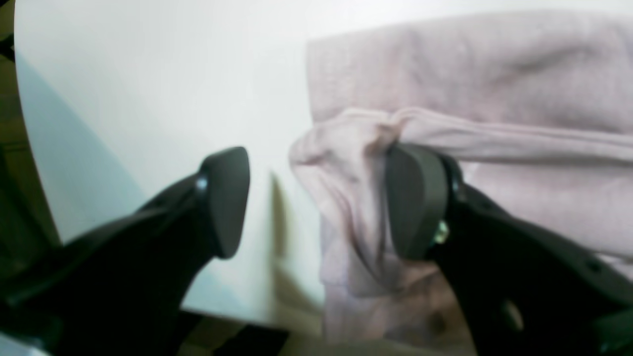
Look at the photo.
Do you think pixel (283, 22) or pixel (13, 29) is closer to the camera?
The closer one is pixel (283, 22).
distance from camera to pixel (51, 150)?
7.0 in or so.
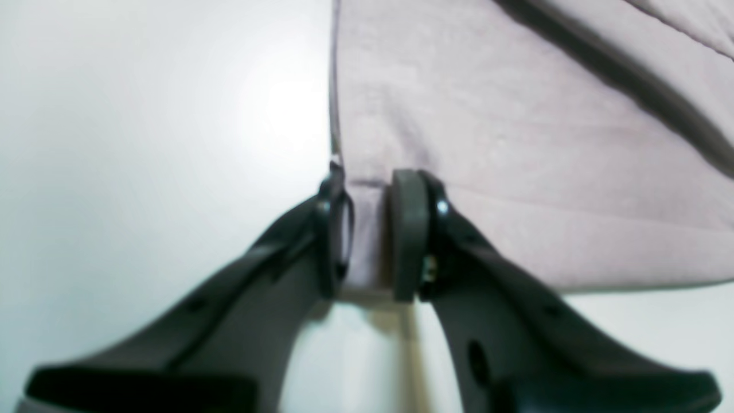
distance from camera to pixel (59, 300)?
3.5 in or so.
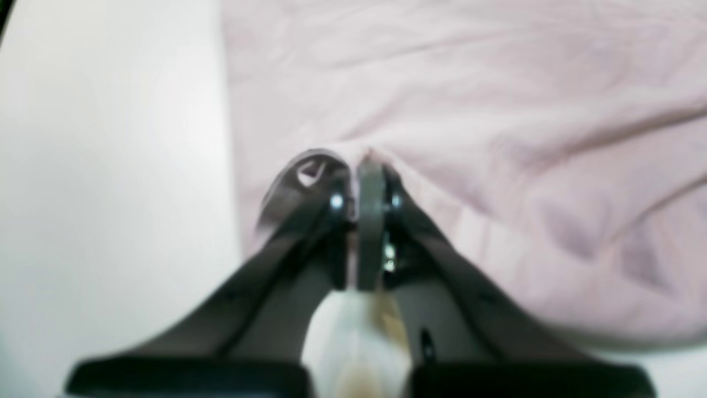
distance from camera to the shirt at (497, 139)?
7.7 in or so.
